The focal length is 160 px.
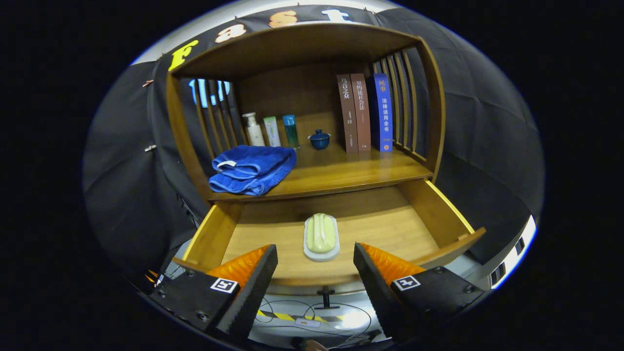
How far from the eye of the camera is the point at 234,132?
46.8cm

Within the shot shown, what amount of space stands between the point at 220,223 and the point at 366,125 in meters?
0.478

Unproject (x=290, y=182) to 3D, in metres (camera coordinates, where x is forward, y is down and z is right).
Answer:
(0.345, 0.000, -0.054)

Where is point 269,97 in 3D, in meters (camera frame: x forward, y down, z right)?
(0.498, -0.359, -0.172)

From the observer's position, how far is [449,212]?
0.704 ft

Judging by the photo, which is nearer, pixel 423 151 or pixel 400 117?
pixel 400 117

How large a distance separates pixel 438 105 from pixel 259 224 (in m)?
0.523

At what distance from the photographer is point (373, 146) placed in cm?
48.1

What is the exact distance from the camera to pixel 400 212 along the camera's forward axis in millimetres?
356

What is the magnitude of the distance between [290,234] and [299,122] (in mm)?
446

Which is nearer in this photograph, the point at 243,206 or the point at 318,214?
the point at 318,214

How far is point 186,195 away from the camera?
37.88 inches

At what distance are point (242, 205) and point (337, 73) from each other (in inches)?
24.17

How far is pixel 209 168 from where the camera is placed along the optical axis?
0.967 m

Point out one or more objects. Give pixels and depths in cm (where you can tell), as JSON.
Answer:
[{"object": "pale green soap", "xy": [321, 233], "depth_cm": 29.6}, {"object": "wooden cabinet", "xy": [302, 48]}, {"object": "desk", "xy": [351, 168], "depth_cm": 36.3}, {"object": "white dish", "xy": [321, 256], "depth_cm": 27.3}, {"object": "drawer", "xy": [375, 219], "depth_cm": 35.3}, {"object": "folded blue towel", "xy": [253, 168], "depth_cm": 31.9}]

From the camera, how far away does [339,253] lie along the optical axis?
0.946ft

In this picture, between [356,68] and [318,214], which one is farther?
[356,68]

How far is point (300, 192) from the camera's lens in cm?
30.6
